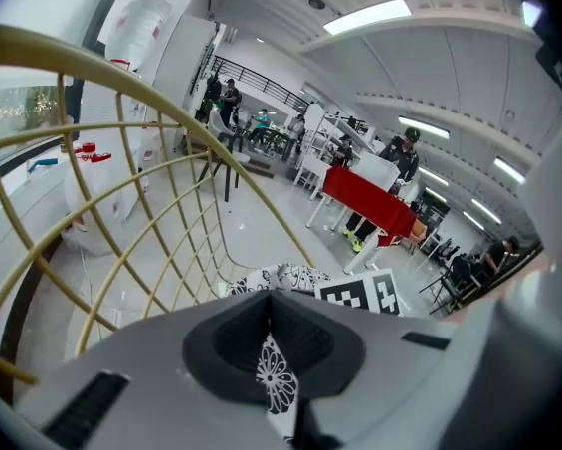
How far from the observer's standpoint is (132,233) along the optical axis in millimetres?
651

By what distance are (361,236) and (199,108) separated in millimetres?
3469

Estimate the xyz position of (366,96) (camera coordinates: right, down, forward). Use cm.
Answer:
(217.0, -311.5, 272.4)

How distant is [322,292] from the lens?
16.8 centimetres

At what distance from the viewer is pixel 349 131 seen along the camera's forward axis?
331.5 centimetres

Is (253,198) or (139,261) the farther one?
(253,198)

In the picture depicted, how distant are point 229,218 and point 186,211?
357 millimetres

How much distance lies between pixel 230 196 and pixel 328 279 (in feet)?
4.721

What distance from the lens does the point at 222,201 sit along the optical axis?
1404 millimetres

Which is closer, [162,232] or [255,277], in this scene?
[255,277]

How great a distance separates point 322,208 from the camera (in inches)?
111.21

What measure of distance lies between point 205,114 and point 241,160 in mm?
2500

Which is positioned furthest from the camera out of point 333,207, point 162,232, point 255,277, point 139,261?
point 333,207

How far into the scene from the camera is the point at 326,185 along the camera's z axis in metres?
1.531

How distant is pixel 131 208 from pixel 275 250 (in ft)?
3.600

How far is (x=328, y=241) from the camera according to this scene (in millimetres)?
1753

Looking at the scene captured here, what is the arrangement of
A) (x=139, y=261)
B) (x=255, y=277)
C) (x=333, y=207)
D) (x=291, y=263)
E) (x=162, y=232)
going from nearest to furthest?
(x=255, y=277), (x=139, y=261), (x=162, y=232), (x=291, y=263), (x=333, y=207)

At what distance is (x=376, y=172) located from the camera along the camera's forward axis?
1.208 meters

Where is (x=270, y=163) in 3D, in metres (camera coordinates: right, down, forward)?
(-0.238, -1.392, 3.242)

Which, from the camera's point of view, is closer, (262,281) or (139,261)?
(262,281)

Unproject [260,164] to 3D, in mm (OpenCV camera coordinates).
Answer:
(-437, -1288, 3037)

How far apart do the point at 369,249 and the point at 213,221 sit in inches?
51.03

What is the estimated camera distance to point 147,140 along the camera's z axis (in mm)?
984
